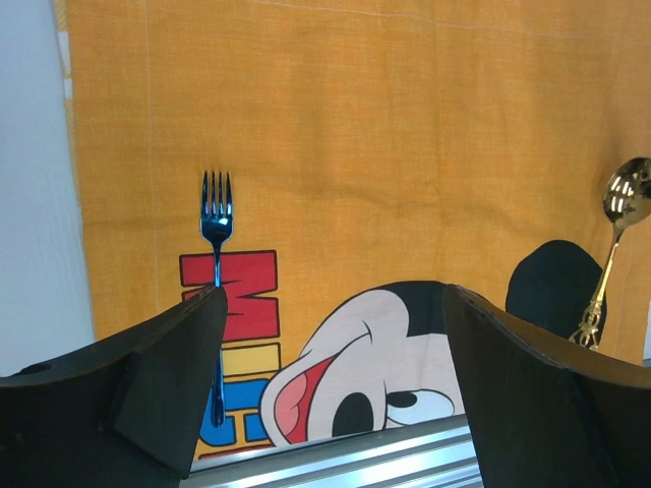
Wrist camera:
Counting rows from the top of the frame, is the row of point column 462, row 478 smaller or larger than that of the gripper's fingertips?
larger
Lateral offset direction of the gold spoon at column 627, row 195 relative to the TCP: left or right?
right
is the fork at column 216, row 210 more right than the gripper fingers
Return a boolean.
false
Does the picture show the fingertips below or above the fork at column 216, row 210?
below
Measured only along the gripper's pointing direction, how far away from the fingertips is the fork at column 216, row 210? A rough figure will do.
about 13 cm
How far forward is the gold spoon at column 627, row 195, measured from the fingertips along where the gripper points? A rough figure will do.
about 20 cm
